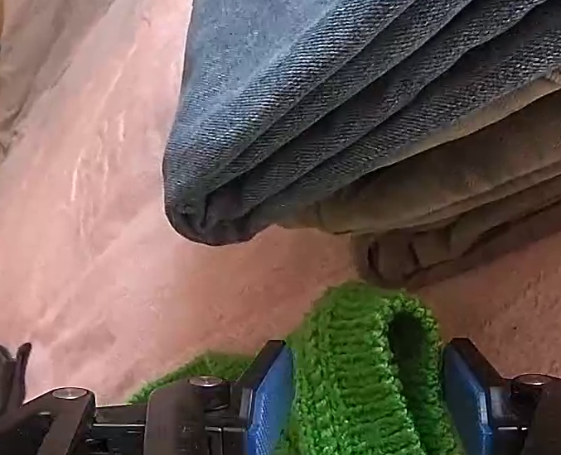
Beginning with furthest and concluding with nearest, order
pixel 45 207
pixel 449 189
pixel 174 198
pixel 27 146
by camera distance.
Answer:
1. pixel 27 146
2. pixel 45 207
3. pixel 174 198
4. pixel 449 189

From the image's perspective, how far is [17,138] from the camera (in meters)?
1.144

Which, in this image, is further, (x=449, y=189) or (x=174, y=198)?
(x=174, y=198)

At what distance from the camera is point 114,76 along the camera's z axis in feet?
2.180

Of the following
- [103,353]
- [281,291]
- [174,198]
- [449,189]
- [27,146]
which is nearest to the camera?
[449,189]

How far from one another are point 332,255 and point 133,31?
523mm

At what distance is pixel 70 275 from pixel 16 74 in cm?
90.4

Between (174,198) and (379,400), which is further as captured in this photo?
(174,198)

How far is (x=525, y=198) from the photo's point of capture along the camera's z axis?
0.509ft

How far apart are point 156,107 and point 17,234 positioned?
1.305 ft

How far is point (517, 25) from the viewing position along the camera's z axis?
0.115m

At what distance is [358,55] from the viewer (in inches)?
5.10

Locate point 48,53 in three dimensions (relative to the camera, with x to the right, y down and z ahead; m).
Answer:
(-0.472, -0.340, 1.142)

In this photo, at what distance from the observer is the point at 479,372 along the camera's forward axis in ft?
0.337

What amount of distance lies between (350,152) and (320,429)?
0.068 meters

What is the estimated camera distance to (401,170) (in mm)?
166

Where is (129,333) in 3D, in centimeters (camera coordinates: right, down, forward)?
(-9.6, 6.7, 37.7)

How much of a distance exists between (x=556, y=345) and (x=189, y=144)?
0.117 m

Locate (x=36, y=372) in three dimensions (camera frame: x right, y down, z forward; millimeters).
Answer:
(-219, 129, 510)

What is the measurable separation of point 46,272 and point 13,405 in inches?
5.38

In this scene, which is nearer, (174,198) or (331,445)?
(331,445)

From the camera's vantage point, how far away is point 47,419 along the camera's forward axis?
8.8cm

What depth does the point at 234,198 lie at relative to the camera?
179 millimetres
